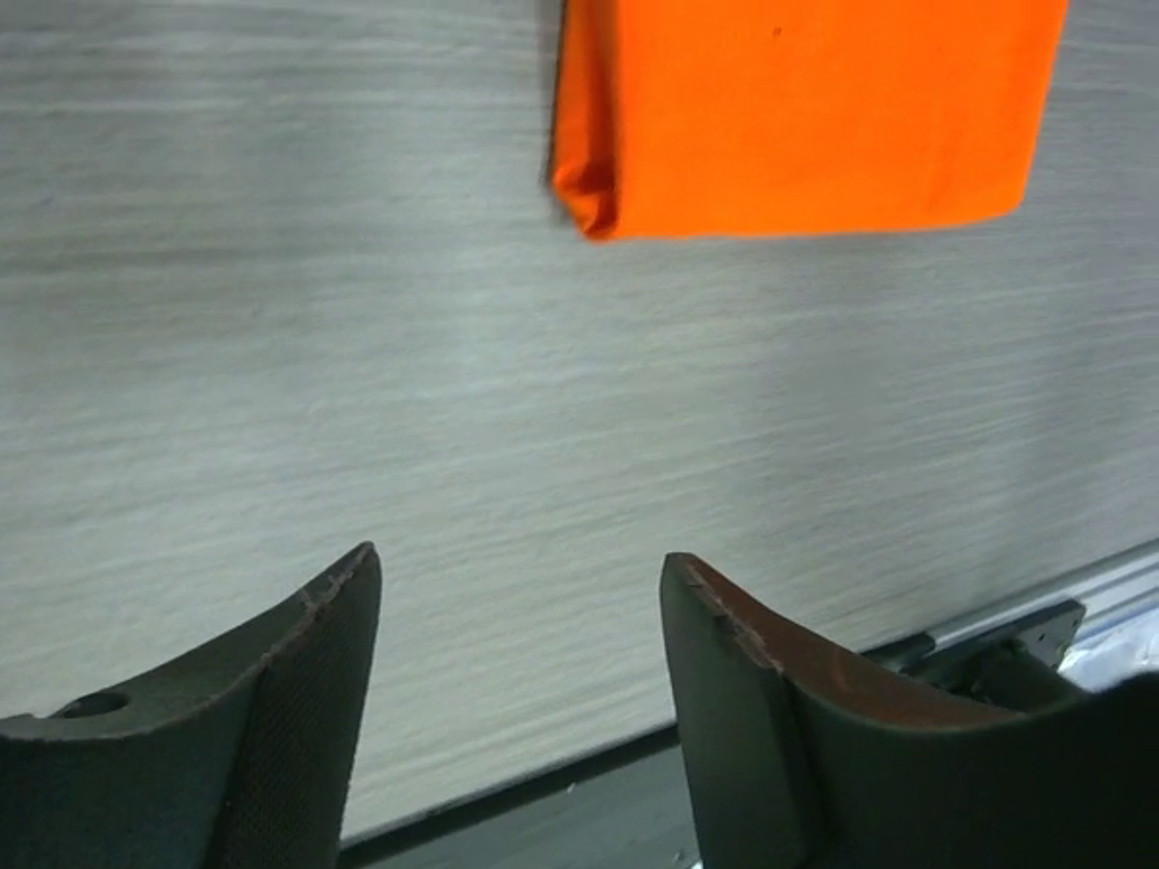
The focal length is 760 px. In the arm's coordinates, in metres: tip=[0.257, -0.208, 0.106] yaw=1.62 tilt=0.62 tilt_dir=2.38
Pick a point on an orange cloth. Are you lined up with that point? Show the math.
Orange cloth: at (715, 116)
Spot straight below the gripper: (381, 403)
Gap right in the image ≈ 0.098 m
Gap up in the image ≈ 0.077 m
Image right, in the arm's axes = (cos(yaw), sin(yaw)) = (cos(1.62), sin(1.62)) = (-0.049, 0.999)
Image up, in the arm's axes = (-sin(yaw), cos(yaw)) = (-0.999, -0.049)
Move = gap right × image right + gap up × image up = 0.098 × (-0.049, 0.999) + 0.077 × (-0.999, -0.049) = (-0.082, 0.094) m
Target = tip + move = (0.257, -0.208) + (-0.082, 0.094) = (0.175, -0.114) m
Length of the move = √((-0.082)² + 0.094²) = 0.125 m
Lined up (within 0.02 m)? 0.125 ≥ 0.02, so no
